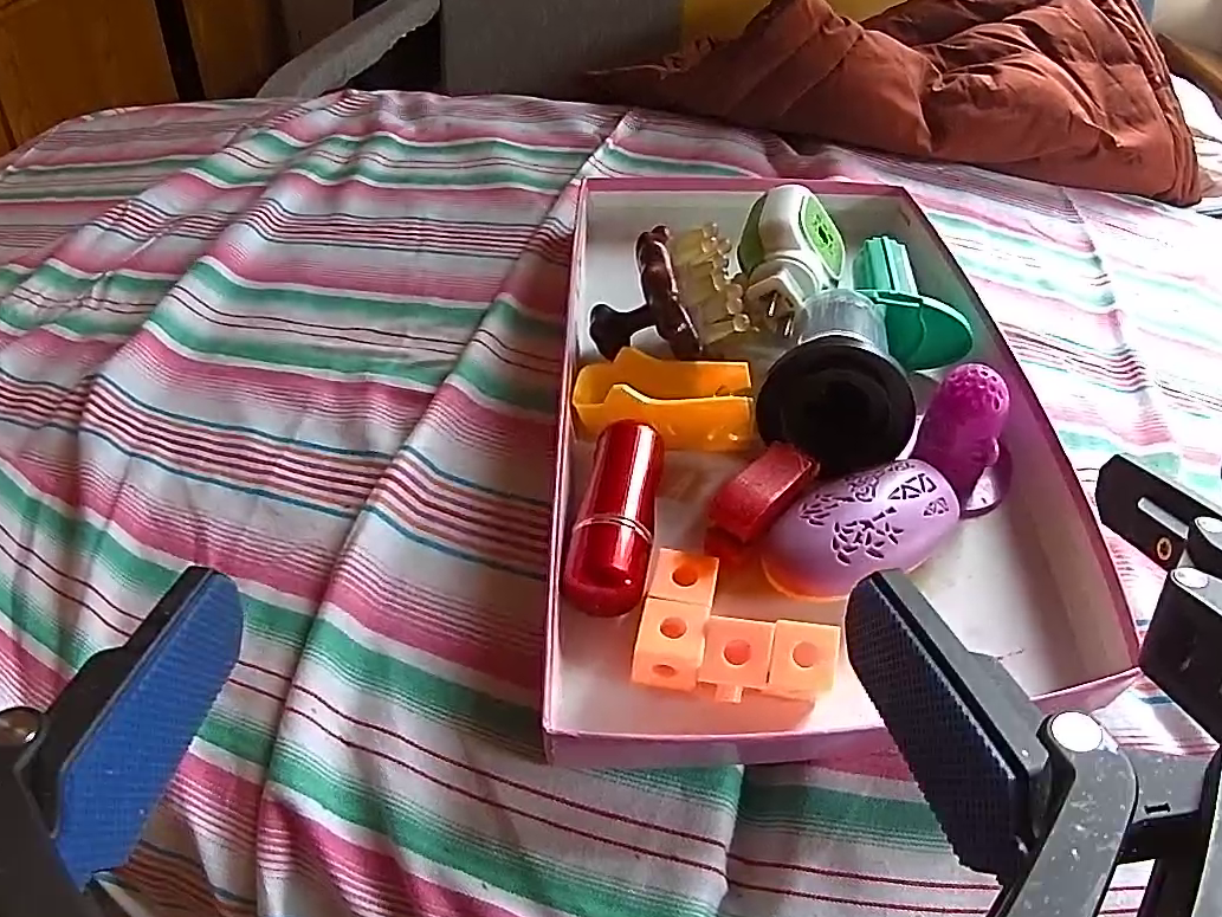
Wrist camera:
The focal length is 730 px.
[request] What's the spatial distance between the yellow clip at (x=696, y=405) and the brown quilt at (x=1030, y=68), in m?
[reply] 0.454 meters
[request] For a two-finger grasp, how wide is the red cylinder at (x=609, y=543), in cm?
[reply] 2.4 centimeters
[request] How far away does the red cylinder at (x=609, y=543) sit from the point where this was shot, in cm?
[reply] 21.7 centimeters
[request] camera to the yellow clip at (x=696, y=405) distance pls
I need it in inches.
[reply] 10.1 inches
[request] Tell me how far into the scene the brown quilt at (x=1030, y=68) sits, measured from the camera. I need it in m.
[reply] 0.446 meters
